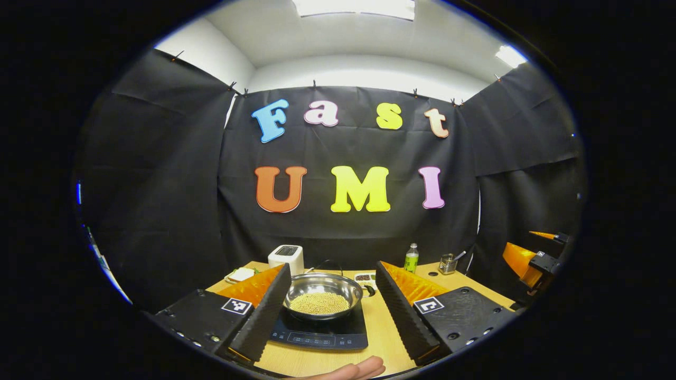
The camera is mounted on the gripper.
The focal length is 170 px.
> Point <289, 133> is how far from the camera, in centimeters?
The depth is 96.4 cm.
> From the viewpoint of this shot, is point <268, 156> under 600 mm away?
No.
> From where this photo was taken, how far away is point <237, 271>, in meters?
Estimated at 0.568 m.
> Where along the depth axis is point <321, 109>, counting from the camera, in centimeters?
It's 98.3 cm away.
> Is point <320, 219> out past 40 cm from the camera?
Yes.
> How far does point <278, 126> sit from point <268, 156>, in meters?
I'd say 0.235 m.
